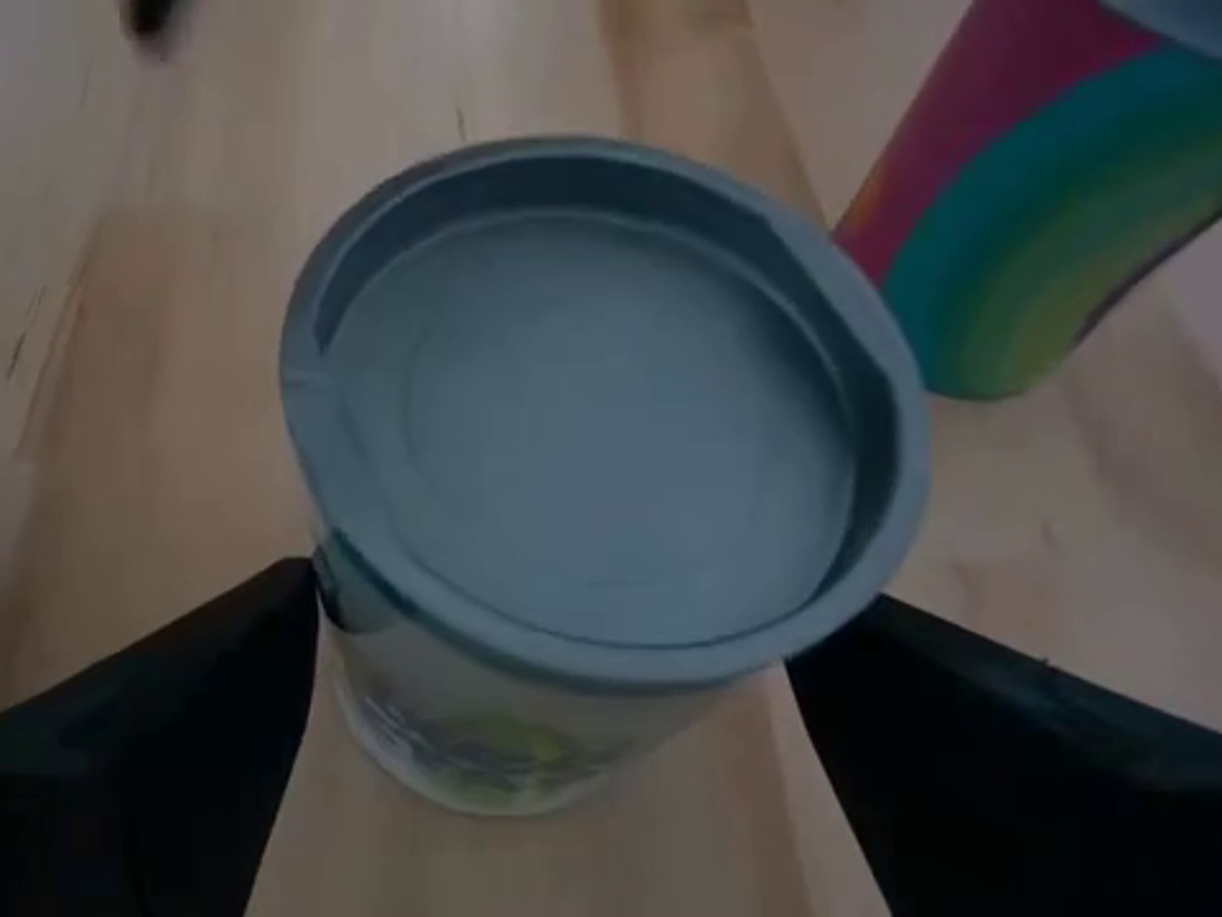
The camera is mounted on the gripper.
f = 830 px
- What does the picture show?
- A tub with a grey-blue lid sits between two dark gripper fingers on a wooden surface, with a colourful rainbow-striped container behind it.
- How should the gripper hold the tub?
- Gently, from both sides
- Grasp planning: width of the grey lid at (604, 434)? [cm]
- 6.1 cm
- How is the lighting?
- Dim and rather dark
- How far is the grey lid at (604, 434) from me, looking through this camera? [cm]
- 8.4 cm
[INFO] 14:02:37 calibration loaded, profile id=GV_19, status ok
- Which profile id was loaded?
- GV_19
